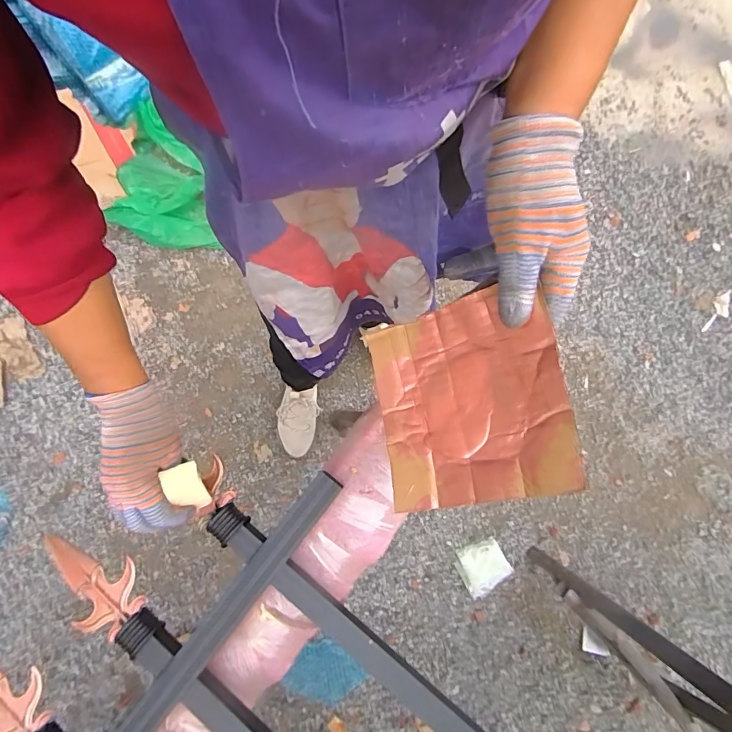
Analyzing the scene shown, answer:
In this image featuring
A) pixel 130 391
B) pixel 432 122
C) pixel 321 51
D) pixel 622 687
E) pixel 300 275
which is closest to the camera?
pixel 321 51

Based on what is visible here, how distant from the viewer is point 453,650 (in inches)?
39.79

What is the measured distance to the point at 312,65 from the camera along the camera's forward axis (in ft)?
0.618

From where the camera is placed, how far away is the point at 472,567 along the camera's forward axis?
1.051 metres

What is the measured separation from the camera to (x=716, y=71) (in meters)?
1.311

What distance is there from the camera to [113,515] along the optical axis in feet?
3.568

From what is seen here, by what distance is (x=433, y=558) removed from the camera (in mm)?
1061

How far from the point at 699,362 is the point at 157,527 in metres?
1.355

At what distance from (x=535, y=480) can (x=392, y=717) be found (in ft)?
3.250

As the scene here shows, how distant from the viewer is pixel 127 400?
39.4cm

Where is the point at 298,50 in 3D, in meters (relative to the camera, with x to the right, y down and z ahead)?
(-0.028, -0.131, 0.179)

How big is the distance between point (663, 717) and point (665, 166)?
1.453 m

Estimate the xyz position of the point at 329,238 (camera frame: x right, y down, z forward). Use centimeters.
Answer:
(-3.7, -12.8, 43.3)

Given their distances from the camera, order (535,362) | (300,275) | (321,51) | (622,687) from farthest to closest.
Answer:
(622,687) > (300,275) > (535,362) > (321,51)

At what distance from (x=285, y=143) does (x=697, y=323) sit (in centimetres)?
138.2

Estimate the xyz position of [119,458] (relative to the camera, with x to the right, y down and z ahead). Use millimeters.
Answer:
(-222, 84, 390)

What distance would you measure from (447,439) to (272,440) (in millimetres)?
849

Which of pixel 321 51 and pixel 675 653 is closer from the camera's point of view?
pixel 321 51

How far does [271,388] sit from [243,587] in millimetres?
742

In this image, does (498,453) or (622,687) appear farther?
(622,687)

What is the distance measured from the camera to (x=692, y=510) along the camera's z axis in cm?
109.3

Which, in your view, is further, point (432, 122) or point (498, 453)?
point (498, 453)

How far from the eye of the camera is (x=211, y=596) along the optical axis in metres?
1.042
